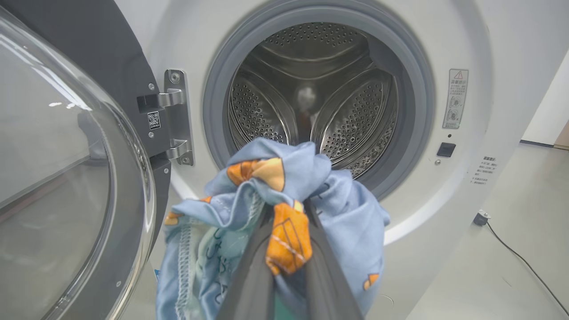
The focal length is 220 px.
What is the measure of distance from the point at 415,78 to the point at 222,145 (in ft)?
0.918

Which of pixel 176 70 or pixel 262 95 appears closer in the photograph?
pixel 176 70

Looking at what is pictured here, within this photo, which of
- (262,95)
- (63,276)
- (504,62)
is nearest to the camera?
(63,276)

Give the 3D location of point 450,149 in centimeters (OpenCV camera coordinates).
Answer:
(25.4, -3.3, 32.5)

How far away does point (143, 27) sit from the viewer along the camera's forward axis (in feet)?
0.815

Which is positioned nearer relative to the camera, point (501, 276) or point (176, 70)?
point (176, 70)

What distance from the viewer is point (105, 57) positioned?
18.9 cm

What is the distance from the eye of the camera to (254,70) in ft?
1.927

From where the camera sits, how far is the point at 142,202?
18.1 centimetres

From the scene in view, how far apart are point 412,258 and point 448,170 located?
0.601 feet

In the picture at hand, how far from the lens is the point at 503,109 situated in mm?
279

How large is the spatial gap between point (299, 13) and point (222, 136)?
0.603 feet

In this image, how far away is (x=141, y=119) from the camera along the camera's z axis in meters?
0.243

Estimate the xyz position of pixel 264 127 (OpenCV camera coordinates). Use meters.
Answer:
(-0.055, -0.130, 0.663)

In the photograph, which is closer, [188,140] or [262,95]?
[188,140]

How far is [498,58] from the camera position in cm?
25.2

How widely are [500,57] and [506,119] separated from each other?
0.087 metres

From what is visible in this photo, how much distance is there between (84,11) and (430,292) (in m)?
0.907

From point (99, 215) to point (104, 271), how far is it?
55mm

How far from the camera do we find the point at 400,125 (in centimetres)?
34.8

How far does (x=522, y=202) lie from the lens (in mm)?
1185

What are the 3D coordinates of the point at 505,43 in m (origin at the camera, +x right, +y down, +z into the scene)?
(0.265, -0.152, 0.244)

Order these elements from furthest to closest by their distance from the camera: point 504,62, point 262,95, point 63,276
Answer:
point 262,95 > point 504,62 > point 63,276
